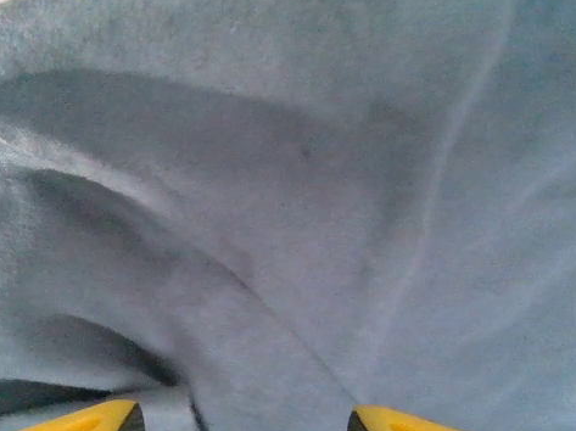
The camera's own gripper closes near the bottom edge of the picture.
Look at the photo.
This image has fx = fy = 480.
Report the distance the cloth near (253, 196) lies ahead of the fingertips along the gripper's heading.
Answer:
Roughly 6.9 centimetres
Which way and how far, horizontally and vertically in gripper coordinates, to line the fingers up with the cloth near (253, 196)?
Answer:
0.2 centimetres right / 2.3 centimetres up
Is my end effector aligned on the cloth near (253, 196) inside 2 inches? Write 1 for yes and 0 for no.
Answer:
1
